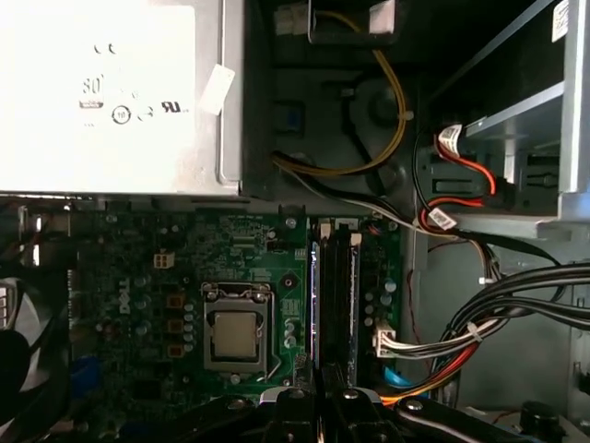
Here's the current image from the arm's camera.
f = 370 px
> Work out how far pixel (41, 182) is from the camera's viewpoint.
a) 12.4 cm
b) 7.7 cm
a) 12.4 cm
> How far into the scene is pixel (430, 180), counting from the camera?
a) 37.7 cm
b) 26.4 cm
b) 26.4 cm
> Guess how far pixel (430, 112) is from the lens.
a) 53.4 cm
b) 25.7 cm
b) 25.7 cm
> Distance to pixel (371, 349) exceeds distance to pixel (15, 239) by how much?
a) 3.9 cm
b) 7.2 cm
a) 3.9 cm
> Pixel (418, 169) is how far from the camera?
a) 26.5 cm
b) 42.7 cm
a) 26.5 cm
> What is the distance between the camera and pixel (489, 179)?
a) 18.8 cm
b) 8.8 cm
a) 18.8 cm
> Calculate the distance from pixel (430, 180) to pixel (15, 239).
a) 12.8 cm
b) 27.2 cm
b) 27.2 cm
